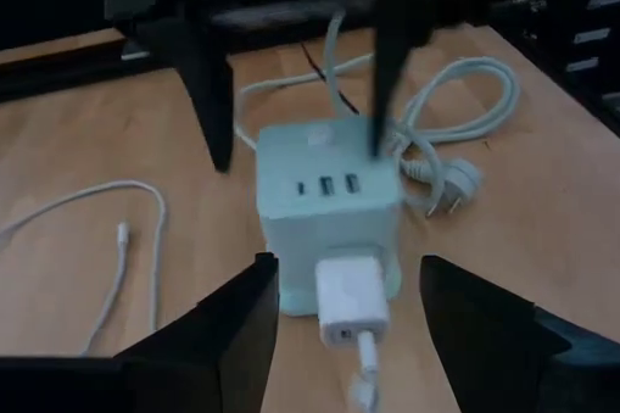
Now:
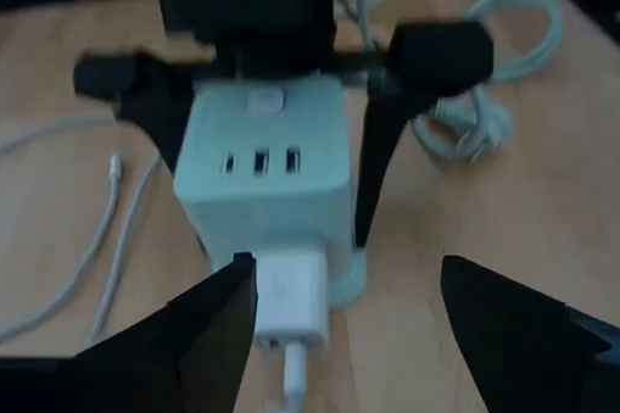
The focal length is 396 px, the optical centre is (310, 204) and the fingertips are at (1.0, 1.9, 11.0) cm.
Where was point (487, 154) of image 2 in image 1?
[462, 204]
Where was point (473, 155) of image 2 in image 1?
[450, 207]
